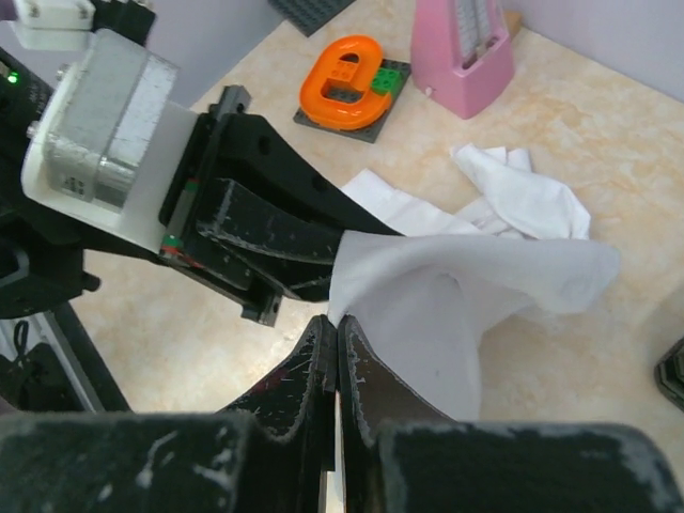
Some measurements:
From where the camera sits, does the plate at (323, 121) lie nearer than pixel (595, 126)? Return a boolean. Answer: False
How far off is pixel (523, 210) from whoever took this picture (meters)? Answer: It's 0.498 m away.
Taking 0.3 m as the threshold, is pixel (492, 361) beyond it from the camera? Return a boolean. Answer: True
